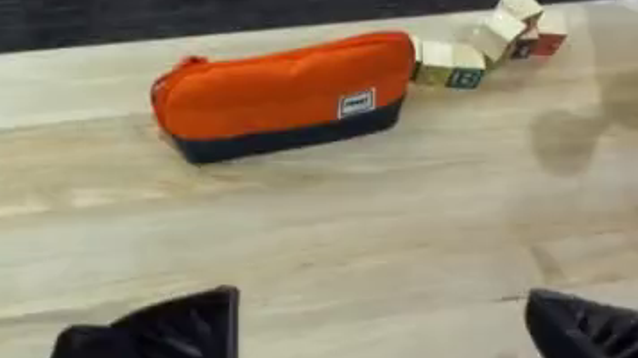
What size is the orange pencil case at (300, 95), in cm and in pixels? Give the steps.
True size ≈ 22.7 cm
Opposite edges: (156, 116), (408, 81)
Size in pixels = √((408 - 156)² + (116 - 81)²) = 254 px
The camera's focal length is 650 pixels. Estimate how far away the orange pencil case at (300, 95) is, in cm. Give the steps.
Distance from the camera = focal length × true size / size in pixels = 650 × 22.7 / 254 = 58.1 cm
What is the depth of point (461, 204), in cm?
59.1
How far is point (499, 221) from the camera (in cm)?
58.6
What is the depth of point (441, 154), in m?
0.613
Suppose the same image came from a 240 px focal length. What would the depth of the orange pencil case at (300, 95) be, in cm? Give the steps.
Distance from the camera = focal length × true size / size in pixels = 240 × 22.7 / 254 = 21.4 cm
